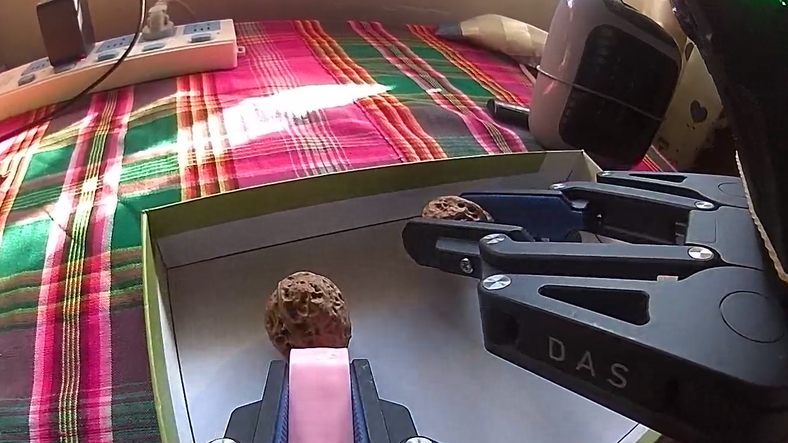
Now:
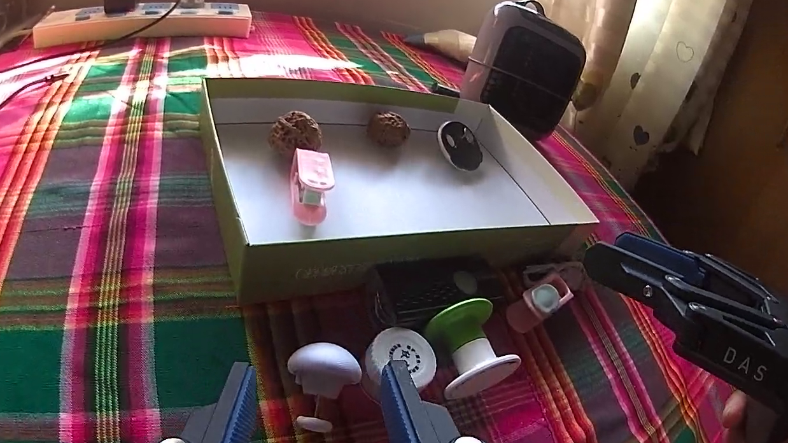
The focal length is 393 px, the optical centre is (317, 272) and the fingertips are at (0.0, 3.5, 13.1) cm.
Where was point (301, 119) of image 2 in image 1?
[301, 290]
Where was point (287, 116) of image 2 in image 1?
[280, 291]
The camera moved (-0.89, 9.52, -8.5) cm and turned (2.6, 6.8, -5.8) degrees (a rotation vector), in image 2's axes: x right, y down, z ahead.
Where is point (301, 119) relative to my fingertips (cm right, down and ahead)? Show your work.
In image 1: (301, 290)
Lens distortion: small
With the camera's turn undone = (301, 290) rotated by (-2.6, -6.8, 5.8) degrees = (251, 304)
Parallax in y = 304 − 119 = 185 px
Pixels from centre = 304 − 272 = 32 px
Depth = (focal length × move down − pixels from centre × move ahead) / parallax = (393 × 9.52 − 32 × (-8.5)) / 185 = (3741.36 − (-272)) / 185 = 4013.36 / 185 = 21.7 cm
Right of the camera ≈ -0.9 cm
Down from the camera ≈ -9.0 cm
From the fingertips = (right, down, depth) − fingertips = (-0.9, -9.0, 21.7) − (0.0, 3.5, 13.1) = (-0.9, -12.5, 8.6) cm
Would the fingertips close on that exact spot? no
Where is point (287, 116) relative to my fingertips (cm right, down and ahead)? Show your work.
In image 1: (280, 291)
Lens distortion: small
With the camera's turn undone = (280, 291) rotated by (-2.6, -6.8, 5.8) degrees = (229, 303)
Parallax in y = 303 − 116 = 187 px
Pixels from centre = 303 − 272 = 31 px
Depth = (focal length × move down − pixels from centre × move ahead) / parallax = (393 × 9.52 − 31 × (-8.5)) / 187 = (3741.36 − (-263.5)) / 187 = 4004.86 / 187 = 21.4 cm
Right of the camera ≈ -1.7 cm
Down from the camera ≈ -9.0 cm
From the fingertips = (right, down, depth) − fingertips = (-1.7, -9.0, 21.4) − (0.0, 3.5, 13.1) = (-1.7, -12.5, 8.3) cm
Would the fingertips close on that exact spot? no
